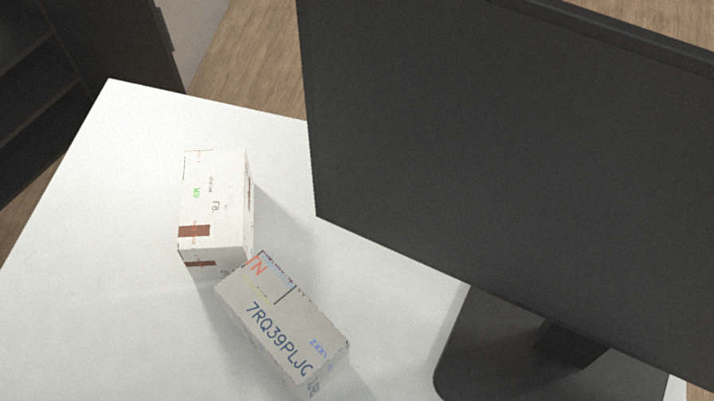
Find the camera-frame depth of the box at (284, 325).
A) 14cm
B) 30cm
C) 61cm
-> C)
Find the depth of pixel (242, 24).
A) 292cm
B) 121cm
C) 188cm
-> C)
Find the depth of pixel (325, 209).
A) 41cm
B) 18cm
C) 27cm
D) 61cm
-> D)
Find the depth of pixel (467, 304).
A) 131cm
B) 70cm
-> B)
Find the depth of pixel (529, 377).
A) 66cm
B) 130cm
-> A)
